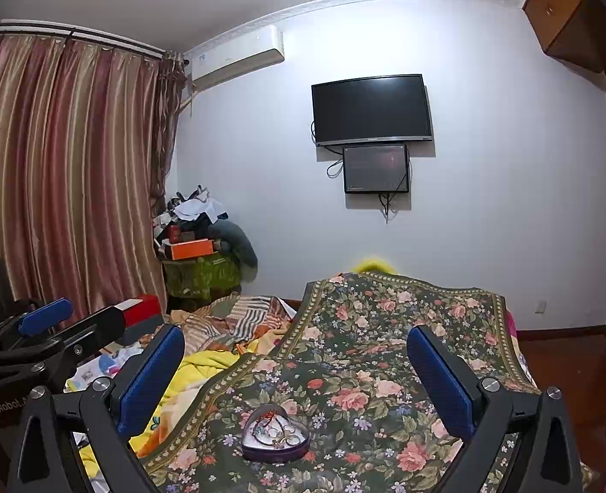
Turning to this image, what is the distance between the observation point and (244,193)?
76.12 inches

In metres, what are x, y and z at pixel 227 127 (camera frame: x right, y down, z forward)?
(-0.587, -0.949, 1.903)

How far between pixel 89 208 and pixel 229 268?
1.14m

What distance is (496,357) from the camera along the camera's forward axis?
0.58 meters

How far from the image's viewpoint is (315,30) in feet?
4.89

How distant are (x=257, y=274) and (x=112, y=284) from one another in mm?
1110

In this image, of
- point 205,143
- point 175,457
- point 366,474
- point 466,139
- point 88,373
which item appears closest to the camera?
point 366,474

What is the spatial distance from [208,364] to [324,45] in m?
1.99

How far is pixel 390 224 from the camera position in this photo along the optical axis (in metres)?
1.58

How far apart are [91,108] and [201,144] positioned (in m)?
1.01

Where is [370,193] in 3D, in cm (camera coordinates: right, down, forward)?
(40.3, -31.8, 153.3)

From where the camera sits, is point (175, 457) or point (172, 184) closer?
point (175, 457)

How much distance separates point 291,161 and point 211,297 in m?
1.05

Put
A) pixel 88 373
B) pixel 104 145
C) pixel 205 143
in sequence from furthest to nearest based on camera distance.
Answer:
1. pixel 205 143
2. pixel 104 145
3. pixel 88 373

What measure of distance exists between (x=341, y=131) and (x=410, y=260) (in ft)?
2.96

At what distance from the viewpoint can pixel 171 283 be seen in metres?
1.75

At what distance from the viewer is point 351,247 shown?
1.70m

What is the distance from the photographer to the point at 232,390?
17.53 inches

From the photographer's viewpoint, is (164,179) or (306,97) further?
(164,179)

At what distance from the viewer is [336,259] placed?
175.4cm

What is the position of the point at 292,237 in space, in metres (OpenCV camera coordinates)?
(-0.071, -0.066, 1.845)

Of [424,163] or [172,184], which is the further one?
[172,184]

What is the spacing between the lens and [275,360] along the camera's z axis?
541 millimetres
